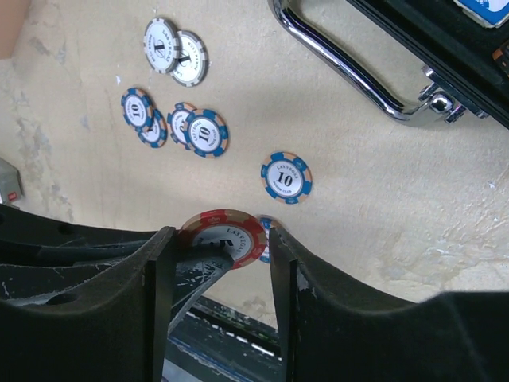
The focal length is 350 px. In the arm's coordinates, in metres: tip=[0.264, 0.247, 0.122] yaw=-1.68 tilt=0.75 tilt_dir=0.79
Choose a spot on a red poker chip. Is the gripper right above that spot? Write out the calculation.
Red poker chip: pixel (225, 233)
Where the gripper would land: (322, 160)
Gap right in the image ≈ 0.001 m
Gap up in the image ≈ 0.000 m
Image right, in the arm's axes = (cos(yaw), sin(yaw)) = (cos(-1.68), sin(-1.68)) = (-0.109, -0.994)
Image up, in the arm's axes = (-sin(yaw), cos(yaw)) = (0.994, -0.109)
Move = gap right × image right + gap up × image up = 0.001 × (-0.109, -0.994) + 0.000 × (0.994, -0.109) = (0.000, -0.001) m
Target = tip + move = (0.264, 0.247) + (0.000, -0.001) = (0.264, 0.246) m
Distance to move = √(0.000² + (-0.001)²) = 0.001 m
Lined up (within 0.02 m)? 0.001 < 0.02, so yes
